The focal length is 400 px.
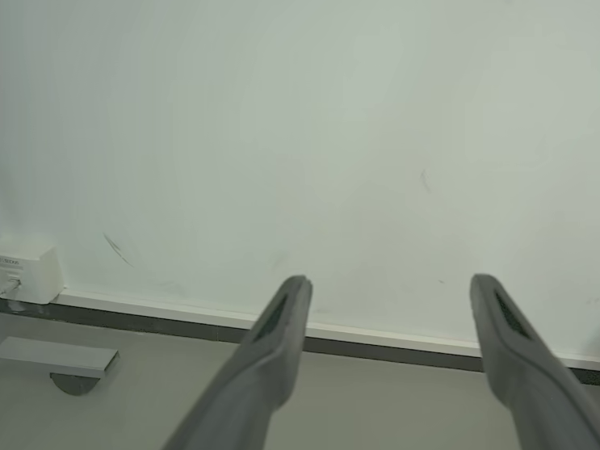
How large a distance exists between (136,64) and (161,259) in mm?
303

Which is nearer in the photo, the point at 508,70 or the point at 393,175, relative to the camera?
the point at 508,70

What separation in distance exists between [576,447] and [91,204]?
72.9 cm

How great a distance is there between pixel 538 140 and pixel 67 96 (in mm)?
655

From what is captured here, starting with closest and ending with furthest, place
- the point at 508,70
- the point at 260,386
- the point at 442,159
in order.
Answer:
the point at 260,386, the point at 508,70, the point at 442,159

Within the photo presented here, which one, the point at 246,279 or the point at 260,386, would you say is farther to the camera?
the point at 246,279

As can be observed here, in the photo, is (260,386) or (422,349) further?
(422,349)

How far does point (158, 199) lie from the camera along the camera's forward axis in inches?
25.94

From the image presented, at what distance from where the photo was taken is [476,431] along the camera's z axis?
1.981 feet

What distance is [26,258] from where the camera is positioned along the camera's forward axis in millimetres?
693

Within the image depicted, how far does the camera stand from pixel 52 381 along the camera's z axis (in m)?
0.673

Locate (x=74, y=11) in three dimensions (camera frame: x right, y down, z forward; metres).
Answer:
(-0.275, -0.263, 0.557)

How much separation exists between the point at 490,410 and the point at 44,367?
2.352ft

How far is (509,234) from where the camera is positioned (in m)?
0.587

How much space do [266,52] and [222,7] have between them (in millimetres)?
69

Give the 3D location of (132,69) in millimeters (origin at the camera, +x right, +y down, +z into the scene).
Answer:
(-215, -202, 576)

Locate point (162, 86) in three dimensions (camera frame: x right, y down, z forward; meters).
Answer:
(-0.178, -0.183, 0.580)

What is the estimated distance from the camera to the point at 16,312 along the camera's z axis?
78.2 centimetres

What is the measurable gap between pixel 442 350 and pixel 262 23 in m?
0.606

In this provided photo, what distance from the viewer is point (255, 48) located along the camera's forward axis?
1.758 feet

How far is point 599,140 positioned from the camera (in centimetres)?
49.8

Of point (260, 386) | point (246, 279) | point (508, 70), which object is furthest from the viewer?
point (246, 279)

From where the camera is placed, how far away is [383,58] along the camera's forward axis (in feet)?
1.677
